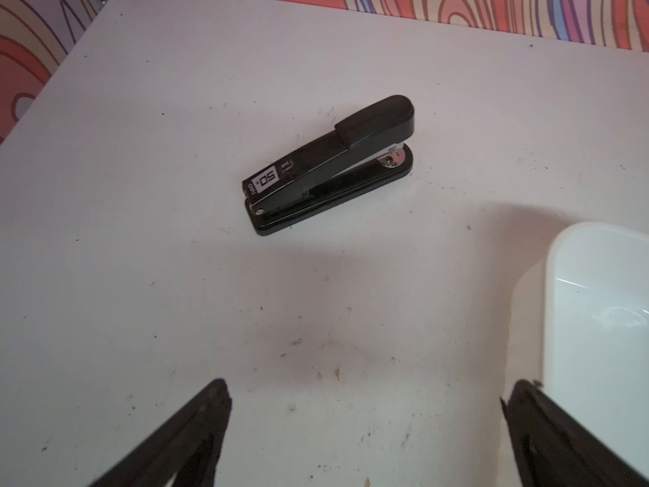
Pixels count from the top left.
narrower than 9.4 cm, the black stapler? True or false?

True

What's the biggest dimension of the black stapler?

It comes to about 14.3 cm.

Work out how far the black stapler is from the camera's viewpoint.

I'd estimate 23.0 cm.

